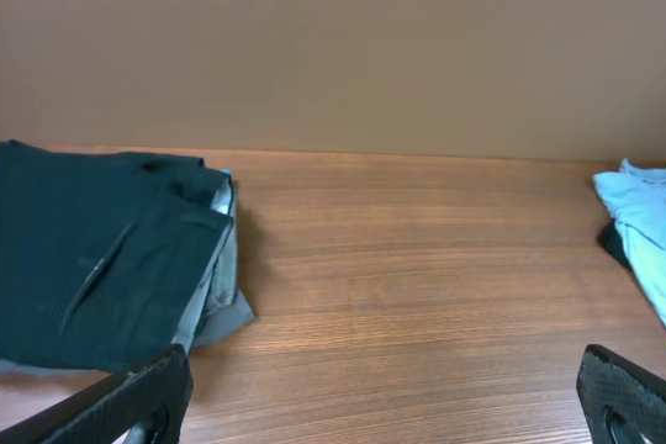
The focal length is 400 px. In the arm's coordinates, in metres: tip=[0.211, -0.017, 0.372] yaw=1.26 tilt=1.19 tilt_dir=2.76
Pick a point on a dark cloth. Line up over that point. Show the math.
Dark cloth: at (109, 230)
Where the gripper would land: below the picture
Offset right in the picture ≈ -0.251 m
Offset up in the picture ≈ 0.231 m
Picture right, in the arm's axes = (cos(yaw), sin(yaw)) = (cos(1.26), sin(1.26)) = (0.306, 0.952)
Picture up, in the arm's axes = (-sin(yaw), cos(yaw)) = (-0.952, 0.306)
Move = offset right * picture right + offset up * picture up = -0.251 * (0.306, 0.952) + 0.231 * (-0.952, 0.306) = (-0.297, -0.168) m
Target = tip + move = (0.211, -0.017) + (-0.297, -0.168) = (-0.086, -0.185) m
Distance to move = sqrt((-0.297)^2 + (-0.168)^2) = 0.341 m
Lined up already (within 0.02 m)? 0.341 >= 0.02, so no
